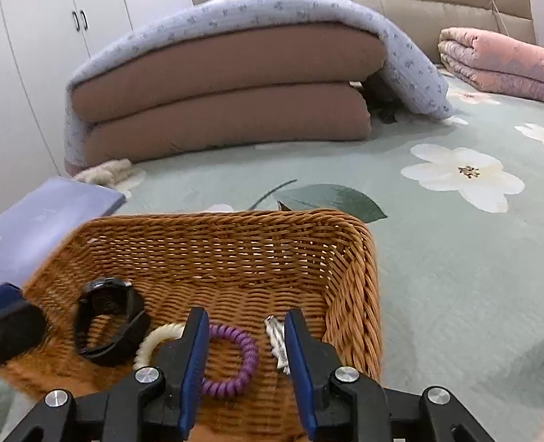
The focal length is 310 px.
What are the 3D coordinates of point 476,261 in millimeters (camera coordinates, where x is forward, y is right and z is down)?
(242, 193, 34)

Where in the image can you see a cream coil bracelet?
(152, 343)

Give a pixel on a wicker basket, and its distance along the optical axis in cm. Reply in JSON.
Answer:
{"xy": [353, 285], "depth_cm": 17.3}

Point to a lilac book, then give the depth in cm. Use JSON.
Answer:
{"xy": [48, 214], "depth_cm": 37.7}

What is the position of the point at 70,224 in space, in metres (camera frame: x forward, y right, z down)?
(0.374, -0.288, 0.001)

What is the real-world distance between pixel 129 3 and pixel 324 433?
2.183 meters

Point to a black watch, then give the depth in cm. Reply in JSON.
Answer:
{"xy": [107, 320], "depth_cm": 22.7}

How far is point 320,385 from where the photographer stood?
0.075 metres

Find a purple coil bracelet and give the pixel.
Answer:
(233, 357)

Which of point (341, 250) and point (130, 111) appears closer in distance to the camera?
point (341, 250)

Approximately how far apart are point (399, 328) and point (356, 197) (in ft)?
0.610

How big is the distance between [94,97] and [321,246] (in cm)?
55.3

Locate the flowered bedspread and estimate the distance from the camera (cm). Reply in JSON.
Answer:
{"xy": [473, 266], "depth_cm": 23.8}

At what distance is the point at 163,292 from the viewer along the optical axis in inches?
9.93

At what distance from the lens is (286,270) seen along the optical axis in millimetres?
242

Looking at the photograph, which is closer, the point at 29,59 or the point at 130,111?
the point at 130,111

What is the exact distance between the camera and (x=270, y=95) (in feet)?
1.634

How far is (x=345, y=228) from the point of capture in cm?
21.3

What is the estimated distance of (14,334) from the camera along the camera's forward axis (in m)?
0.078

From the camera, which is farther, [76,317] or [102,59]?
[102,59]

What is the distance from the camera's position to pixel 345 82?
50.3 centimetres

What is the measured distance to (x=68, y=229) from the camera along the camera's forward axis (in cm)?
36.5
